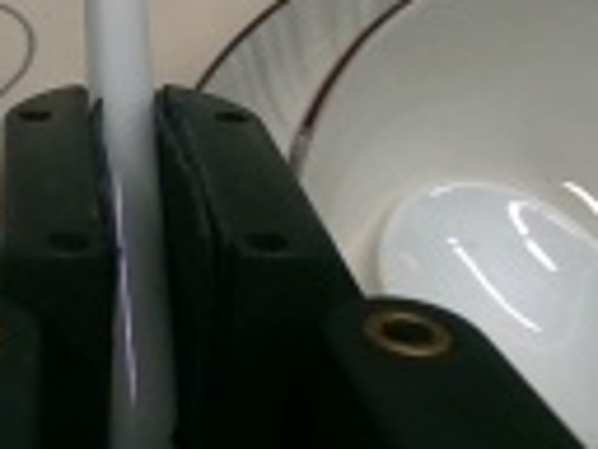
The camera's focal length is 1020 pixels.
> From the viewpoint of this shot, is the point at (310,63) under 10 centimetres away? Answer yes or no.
No.
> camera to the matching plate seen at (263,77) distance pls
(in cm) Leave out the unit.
21.1
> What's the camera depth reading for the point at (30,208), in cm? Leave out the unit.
8.2
